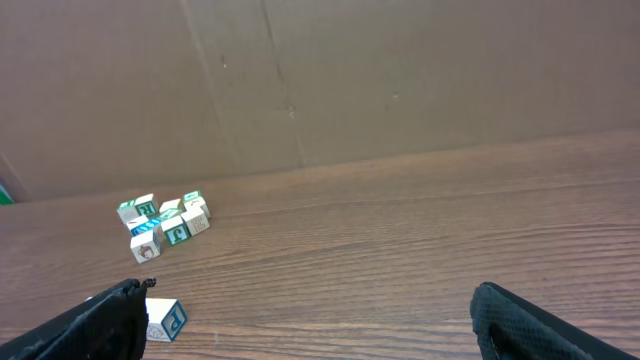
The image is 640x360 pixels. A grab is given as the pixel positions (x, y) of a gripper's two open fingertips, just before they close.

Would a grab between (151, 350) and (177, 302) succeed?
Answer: Yes

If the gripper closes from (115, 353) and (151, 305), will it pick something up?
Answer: No

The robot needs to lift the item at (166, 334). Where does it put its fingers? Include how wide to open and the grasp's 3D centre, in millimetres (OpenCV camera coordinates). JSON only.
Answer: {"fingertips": [[146, 323], [187, 326]], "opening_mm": 52, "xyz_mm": [-157, 153, 336]}

